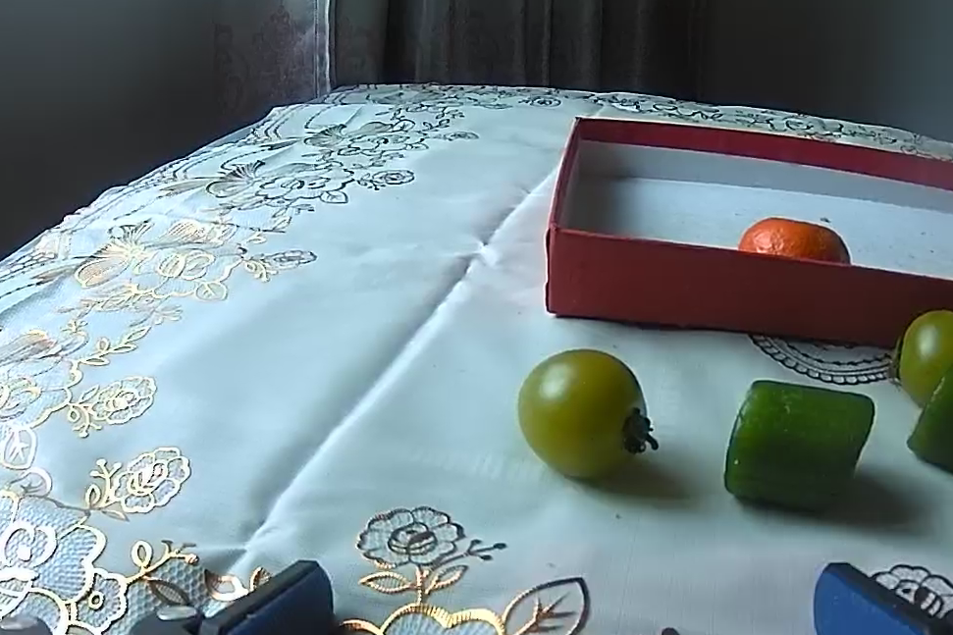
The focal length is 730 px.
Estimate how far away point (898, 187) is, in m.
0.406
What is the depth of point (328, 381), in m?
0.228
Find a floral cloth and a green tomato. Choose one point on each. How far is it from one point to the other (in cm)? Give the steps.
Floral cloth: at (270, 354), depth ≈ 24.2 cm
Green tomato: at (581, 403), depth ≈ 18.2 cm
Difference across the image ≈ 11.0 cm
Depth difference = 24.2 − 18.2 = 6.0 cm
Total distance = √(difference across the image² + depth difference²) = √(11.0² + 6.0²) = 12.5 cm
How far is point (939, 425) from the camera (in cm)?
19.7
